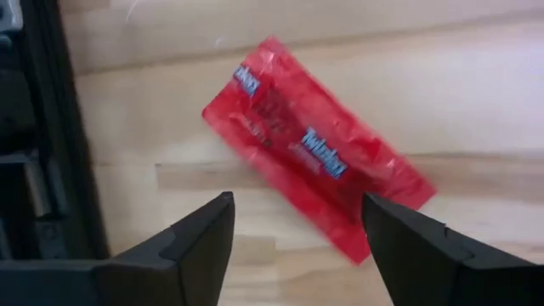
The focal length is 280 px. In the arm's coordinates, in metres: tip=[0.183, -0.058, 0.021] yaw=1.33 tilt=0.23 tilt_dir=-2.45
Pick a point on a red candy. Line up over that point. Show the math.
Red candy: pixel (319, 151)
Spot straight below the gripper: (305, 182)
Offset right in the picture ≈ 0.006 m
Offset up in the picture ≈ 0.016 m
Picture right, in the arm's axes = (cos(yaw), sin(yaw)) = (cos(1.33), sin(1.33)) = (0.238, 0.971)
Picture up, in the arm's axes = (-sin(yaw), cos(yaw)) = (-0.971, 0.238)
Move = offset right × picture right + offset up × picture up = 0.006 × (0.238, 0.971) + 0.016 × (-0.971, 0.238) = (-0.014, 0.010) m
Target = tip + move = (0.183, -0.058) + (-0.014, 0.010) = (0.169, -0.048) m
Length of the move = √((-0.014)² + 0.010²) = 0.017 m
Lined up before moving (within 0.02 m)? 0.017 < 0.02, so yes
